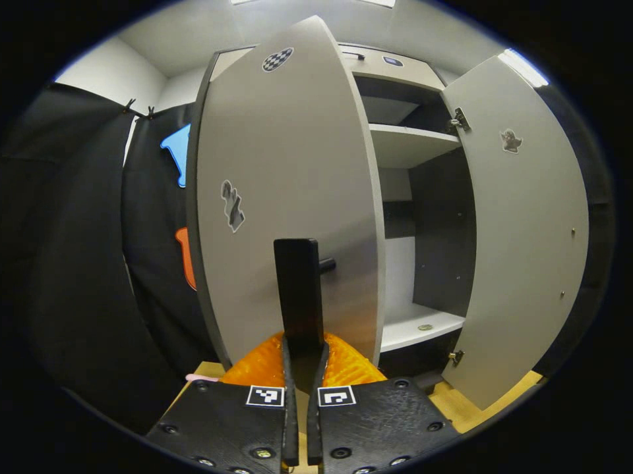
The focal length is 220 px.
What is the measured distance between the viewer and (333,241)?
14.9 cm

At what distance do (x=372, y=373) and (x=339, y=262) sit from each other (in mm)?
88

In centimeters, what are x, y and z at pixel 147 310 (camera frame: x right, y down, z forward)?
(-68.5, 33.9, 60.6)

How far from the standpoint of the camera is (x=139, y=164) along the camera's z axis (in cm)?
58.8

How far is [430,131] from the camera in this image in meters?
0.288

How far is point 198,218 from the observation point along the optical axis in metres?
0.236

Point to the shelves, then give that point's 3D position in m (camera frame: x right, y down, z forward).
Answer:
(413, 141), at (0.179, -0.196, 0.319)

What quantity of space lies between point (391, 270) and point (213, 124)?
1.833ft

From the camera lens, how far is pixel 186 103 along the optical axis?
2.031ft

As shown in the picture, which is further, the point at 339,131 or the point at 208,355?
the point at 208,355

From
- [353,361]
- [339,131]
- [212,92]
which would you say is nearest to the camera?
[353,361]

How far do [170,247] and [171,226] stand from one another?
3.39 inches

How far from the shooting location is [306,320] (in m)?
0.117

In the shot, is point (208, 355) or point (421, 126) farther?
point (208, 355)

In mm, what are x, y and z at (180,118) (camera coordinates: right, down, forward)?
(-566, -578, 621)

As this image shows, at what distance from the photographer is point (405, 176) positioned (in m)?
0.539

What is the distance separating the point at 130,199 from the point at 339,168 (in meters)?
0.879

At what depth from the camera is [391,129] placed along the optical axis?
11.05 inches
